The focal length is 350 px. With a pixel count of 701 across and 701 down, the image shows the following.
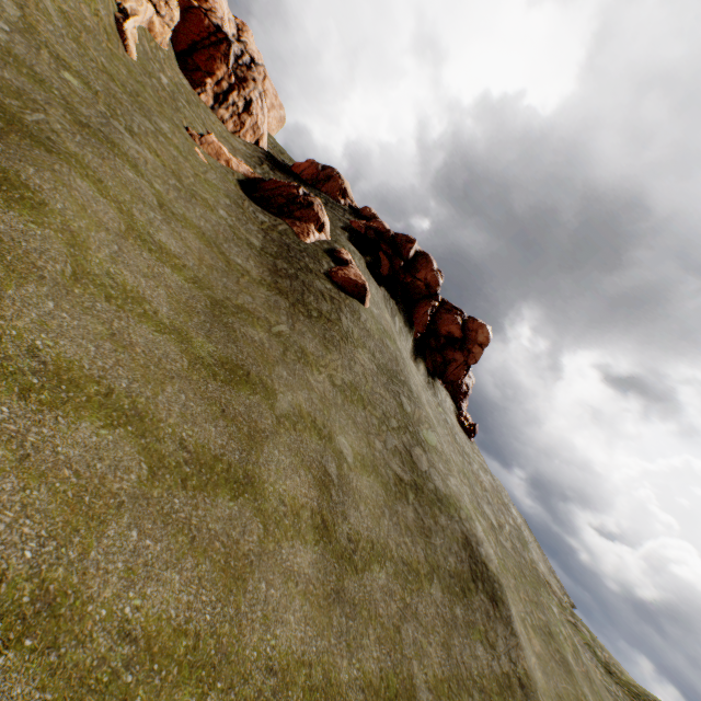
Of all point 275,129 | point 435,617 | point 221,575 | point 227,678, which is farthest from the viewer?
point 275,129

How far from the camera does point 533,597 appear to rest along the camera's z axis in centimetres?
2286

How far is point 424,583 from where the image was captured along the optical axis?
40.8 feet

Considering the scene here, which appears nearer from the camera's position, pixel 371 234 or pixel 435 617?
pixel 435 617

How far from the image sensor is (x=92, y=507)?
5.22 metres

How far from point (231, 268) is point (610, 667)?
159 feet

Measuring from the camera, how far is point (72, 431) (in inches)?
218

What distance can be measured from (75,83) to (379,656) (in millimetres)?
20433

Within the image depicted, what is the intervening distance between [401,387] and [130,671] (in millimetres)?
16843

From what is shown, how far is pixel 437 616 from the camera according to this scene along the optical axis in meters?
11.9

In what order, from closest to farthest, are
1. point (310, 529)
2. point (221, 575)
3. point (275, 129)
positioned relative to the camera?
point (221, 575)
point (310, 529)
point (275, 129)

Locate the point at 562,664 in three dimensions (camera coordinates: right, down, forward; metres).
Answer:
(11.87, 17.57, 19.62)

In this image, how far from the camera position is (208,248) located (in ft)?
45.0

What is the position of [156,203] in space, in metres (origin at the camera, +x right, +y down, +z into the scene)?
(-6.74, -5.11, 12.16)

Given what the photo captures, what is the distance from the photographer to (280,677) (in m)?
6.53

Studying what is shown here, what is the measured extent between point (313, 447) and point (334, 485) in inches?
54.9

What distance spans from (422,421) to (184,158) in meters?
18.6

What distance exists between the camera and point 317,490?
412 inches

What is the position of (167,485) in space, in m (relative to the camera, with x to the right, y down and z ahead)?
(-3.40, 2.51, 6.50)

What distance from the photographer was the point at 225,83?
28.8m

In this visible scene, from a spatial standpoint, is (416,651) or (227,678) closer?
(227,678)

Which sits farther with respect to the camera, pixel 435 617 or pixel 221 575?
pixel 435 617

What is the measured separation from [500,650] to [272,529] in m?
11.5
